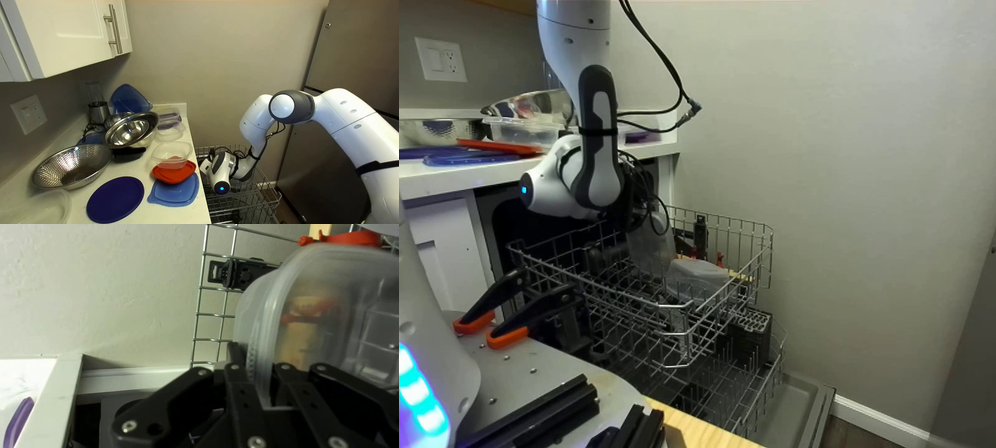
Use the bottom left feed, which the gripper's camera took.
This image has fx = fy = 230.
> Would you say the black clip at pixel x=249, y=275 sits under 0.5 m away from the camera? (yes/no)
yes
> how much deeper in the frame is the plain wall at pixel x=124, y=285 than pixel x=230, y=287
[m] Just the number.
0.074
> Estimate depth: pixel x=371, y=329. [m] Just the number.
0.193
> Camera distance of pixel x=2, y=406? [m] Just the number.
0.383
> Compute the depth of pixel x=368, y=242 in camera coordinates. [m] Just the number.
0.245
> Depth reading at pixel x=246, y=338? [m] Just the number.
0.151
